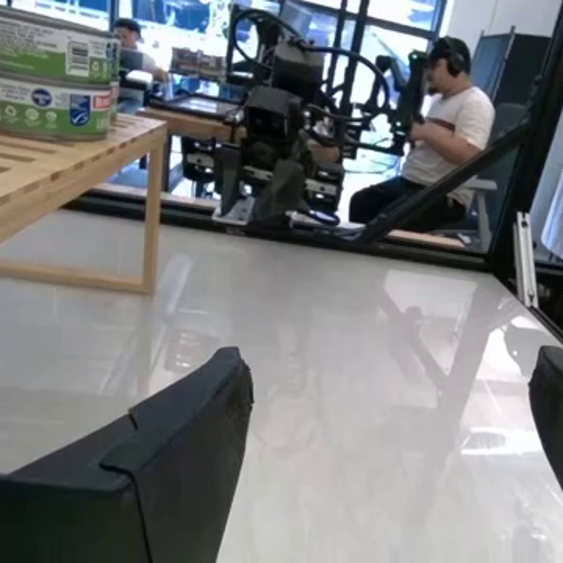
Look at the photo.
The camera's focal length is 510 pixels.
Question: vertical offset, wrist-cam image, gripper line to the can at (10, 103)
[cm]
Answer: 5.6 up

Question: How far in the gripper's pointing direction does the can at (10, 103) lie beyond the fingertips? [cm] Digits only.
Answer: 25.3

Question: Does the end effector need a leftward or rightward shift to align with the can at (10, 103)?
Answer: left

